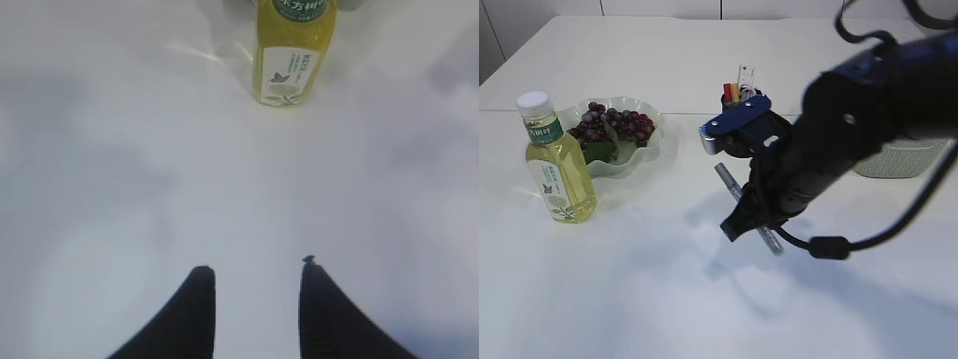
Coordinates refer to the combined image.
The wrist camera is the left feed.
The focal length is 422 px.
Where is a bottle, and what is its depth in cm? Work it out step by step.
Position in the image: (292, 48)
Endpoints: (254, 46), (327, 51)
Apparent size = √((327 - 254)² + (51 - 46)²) = 73 px
Real size ≈ 5.8 cm
Depth = focal length · real size / apparent size = 422 · 5.8 / 73 = 33.5 cm
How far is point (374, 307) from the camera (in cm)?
41.4
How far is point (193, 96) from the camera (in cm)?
44.9
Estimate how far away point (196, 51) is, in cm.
45.9
